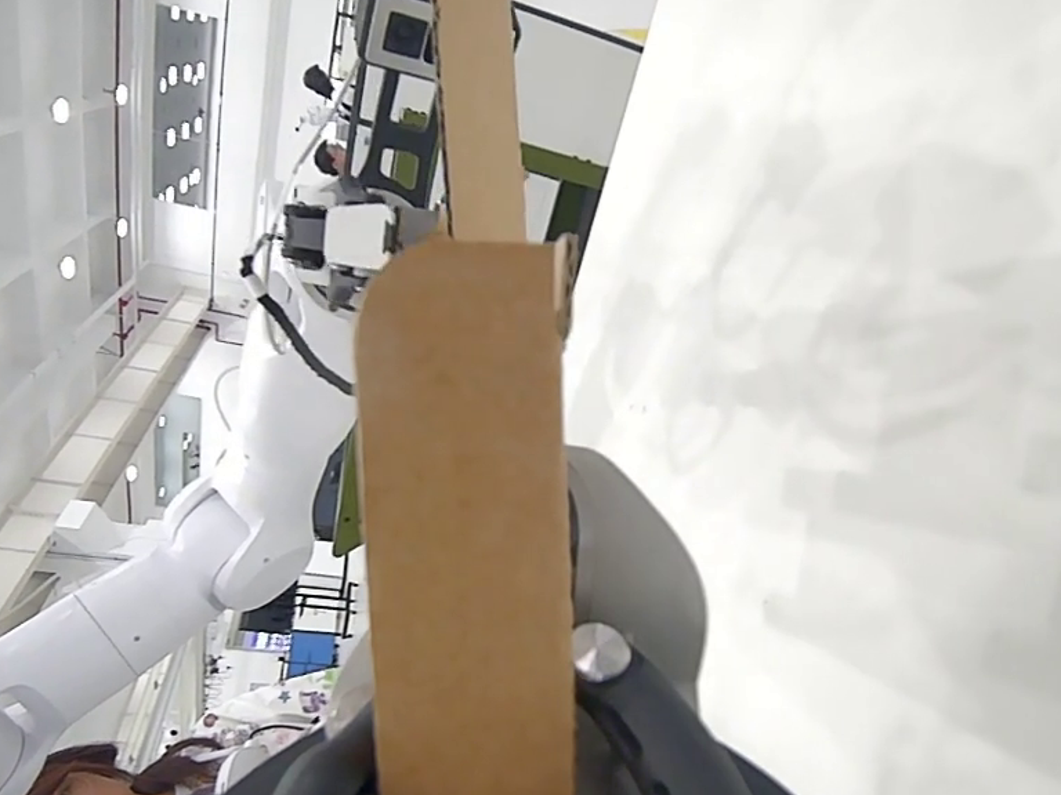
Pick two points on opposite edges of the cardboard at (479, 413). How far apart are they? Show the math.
Actual size: about 2.2 cm
Edge pixels: (358, 416), (561, 411)
Size in pixels = sqrt((561 - 358)^2 + (416 - 411)^2) = 203 px
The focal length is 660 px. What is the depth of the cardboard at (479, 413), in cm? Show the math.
Distance = focal length * actual size / size in pixels = 660 * 2.2 / 203 = 7.2 cm
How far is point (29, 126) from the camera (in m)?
5.22
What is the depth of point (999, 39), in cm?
22.8
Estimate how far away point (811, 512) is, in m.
0.30
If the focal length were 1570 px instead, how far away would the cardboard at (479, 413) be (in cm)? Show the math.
Distance = focal length * actual size / size in pixels = 1570 * 2.2 / 203 = 17.0 cm
